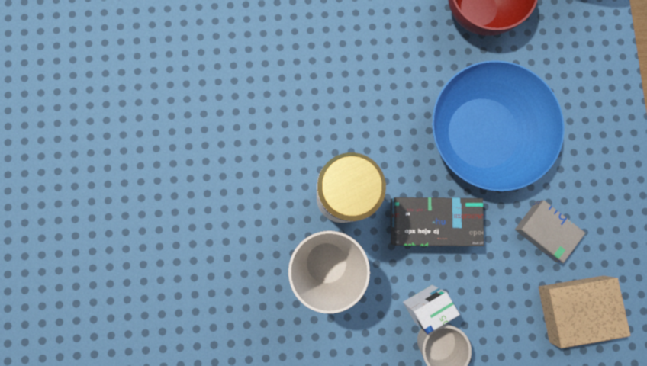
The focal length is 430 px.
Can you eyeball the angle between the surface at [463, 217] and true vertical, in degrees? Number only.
90
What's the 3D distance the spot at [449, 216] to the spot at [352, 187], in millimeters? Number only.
148
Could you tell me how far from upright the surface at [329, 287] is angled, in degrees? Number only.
11
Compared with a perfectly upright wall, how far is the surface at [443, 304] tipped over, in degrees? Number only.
90
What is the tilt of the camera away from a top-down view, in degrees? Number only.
6
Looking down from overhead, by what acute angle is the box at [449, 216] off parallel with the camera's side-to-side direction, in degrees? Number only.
1
